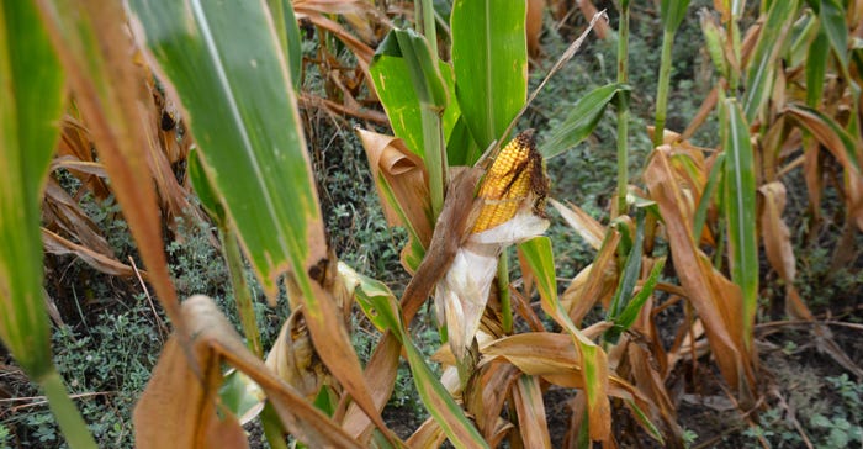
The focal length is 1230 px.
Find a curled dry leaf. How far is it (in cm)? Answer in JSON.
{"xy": [704, 281], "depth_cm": 146.3}
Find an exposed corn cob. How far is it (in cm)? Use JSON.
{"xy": [511, 181], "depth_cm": 112.6}
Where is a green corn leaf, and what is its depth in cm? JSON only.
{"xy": [740, 207], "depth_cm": 151.5}
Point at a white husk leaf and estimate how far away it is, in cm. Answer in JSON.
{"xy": [477, 276], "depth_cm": 111.9}
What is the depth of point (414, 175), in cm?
112.5
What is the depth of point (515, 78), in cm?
113.5
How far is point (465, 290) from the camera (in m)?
1.110
